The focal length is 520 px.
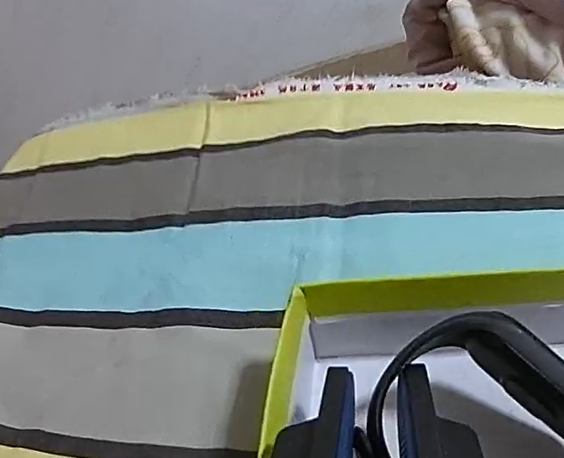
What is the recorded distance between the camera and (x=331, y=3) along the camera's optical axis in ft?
3.71

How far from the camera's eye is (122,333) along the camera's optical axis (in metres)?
0.18

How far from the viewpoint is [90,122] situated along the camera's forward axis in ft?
0.99

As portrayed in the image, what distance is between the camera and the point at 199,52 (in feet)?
3.57

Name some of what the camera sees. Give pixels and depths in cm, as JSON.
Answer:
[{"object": "shallow box", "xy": [287, 341], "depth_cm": 12.8}, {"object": "black wristband", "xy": [556, 394], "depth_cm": 10.0}]

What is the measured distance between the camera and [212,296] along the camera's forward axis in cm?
18.5

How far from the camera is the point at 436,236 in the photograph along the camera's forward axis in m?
0.19

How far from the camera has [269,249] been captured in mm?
197

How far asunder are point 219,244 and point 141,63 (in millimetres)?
967

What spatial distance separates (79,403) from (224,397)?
0.173ft

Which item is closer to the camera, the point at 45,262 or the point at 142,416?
the point at 142,416

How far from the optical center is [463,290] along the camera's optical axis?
136 millimetres

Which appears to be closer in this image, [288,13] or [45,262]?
[45,262]

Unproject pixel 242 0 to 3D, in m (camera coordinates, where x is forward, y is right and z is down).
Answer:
(1.051, -0.101, -0.495)

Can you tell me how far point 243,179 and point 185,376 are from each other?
98mm

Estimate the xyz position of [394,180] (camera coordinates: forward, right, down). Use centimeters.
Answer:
(21.3, 4.7, -2.0)

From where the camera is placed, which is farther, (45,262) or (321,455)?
(45,262)

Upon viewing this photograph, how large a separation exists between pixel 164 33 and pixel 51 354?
3.236 feet
